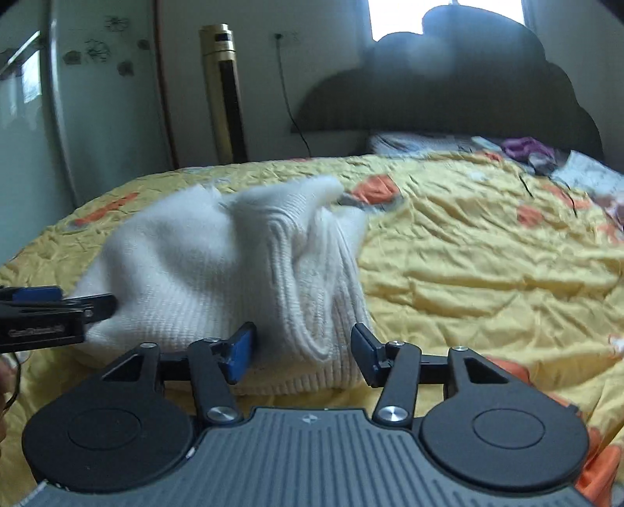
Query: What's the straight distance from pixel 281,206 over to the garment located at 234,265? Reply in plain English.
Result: Estimated: 5 cm.
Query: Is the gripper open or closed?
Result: The gripper is open, with a gap between its two fingers.
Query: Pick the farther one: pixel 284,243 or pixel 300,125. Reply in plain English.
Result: Pixel 300,125, I'd say.
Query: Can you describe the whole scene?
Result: This is a bedroom with a large bed covered by a wrinkled yellow quilt with orange patches, and a folded white ribbed knit item rests on it near the camera. A dark, scalloped headboard stands under a bright window, with some crumpled fabrics near it, and a tall gold and black column stands by the wall. A gripper fills the bottom of the view, and part of another black device shows at the left edge.
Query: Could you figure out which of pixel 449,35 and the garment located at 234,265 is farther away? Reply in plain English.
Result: Pixel 449,35, I'd say.
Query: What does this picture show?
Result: A folded white knit item lies on a bed with a yellow cover, seen from behind a black and grey gripper.
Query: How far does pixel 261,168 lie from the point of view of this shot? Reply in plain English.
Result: 70 cm.
